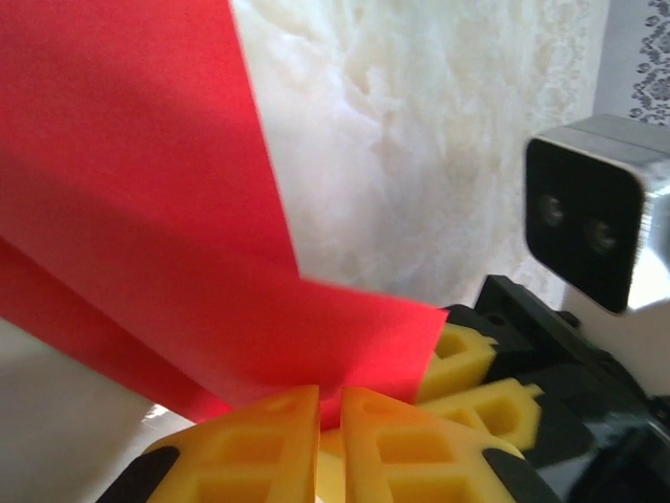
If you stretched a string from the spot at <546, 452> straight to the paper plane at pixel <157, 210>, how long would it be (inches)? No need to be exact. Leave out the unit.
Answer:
4
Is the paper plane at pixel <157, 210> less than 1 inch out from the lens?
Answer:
Nope
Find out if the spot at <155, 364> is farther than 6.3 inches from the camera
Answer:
Nope
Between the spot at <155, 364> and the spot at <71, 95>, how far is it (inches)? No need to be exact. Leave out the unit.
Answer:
2
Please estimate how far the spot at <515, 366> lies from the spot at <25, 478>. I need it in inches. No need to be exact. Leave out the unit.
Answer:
5
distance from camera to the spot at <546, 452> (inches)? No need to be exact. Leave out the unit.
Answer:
3
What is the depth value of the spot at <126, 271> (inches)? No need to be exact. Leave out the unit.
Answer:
3
